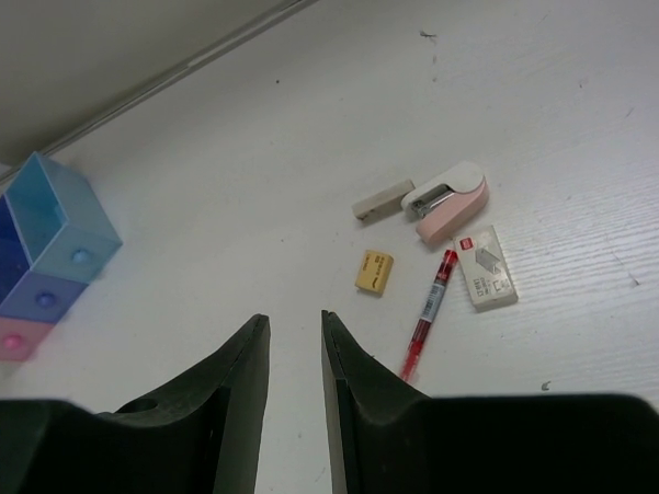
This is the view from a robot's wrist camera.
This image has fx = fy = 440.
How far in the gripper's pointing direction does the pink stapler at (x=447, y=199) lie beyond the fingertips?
The pink stapler at (x=447, y=199): 16.8 cm.
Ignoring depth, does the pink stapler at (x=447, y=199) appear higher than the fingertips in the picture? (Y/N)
Y.
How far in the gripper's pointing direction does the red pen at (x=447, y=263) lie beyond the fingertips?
The red pen at (x=447, y=263): 13.5 cm.
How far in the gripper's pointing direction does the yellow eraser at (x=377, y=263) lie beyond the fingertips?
The yellow eraser at (x=377, y=263): 14.9 cm.
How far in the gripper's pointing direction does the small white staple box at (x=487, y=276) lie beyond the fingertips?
The small white staple box at (x=487, y=276): 11.1 cm.
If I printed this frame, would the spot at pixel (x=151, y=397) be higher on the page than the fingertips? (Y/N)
N.
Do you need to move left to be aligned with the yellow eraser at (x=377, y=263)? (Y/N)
N
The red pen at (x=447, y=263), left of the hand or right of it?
Pretty sure it's right.
